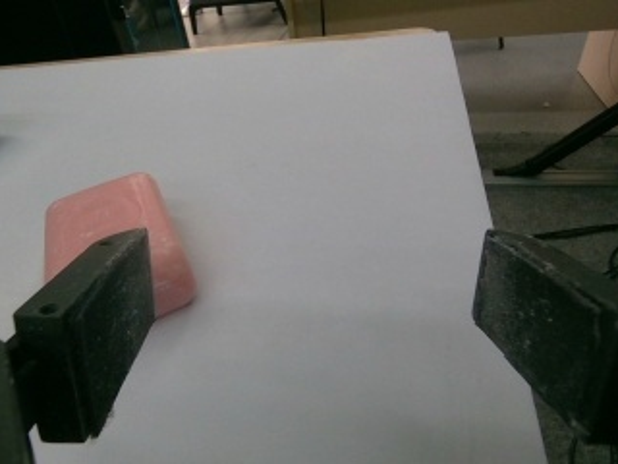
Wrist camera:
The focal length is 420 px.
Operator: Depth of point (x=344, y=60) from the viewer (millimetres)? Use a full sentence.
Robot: The distance from the camera to point (x=344, y=60) is 365 mm.
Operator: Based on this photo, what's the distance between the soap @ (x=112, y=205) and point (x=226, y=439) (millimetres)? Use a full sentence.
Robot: In the real scene, the soap @ (x=112, y=205) and point (x=226, y=439) are separated by 108 mm, point to point.
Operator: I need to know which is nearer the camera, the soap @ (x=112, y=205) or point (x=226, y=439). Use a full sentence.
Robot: Looking at the soap @ (x=112, y=205) and point (x=226, y=439), what sits nearer the lens is point (x=226, y=439).
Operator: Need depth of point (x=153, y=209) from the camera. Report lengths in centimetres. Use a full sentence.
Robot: Along the camera's viewing axis, point (x=153, y=209) is 17.0 cm out.
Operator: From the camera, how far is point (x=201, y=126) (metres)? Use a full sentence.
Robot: The z-distance from the camera to point (x=201, y=126) is 0.298 m.
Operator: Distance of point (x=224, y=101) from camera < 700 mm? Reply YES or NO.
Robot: YES
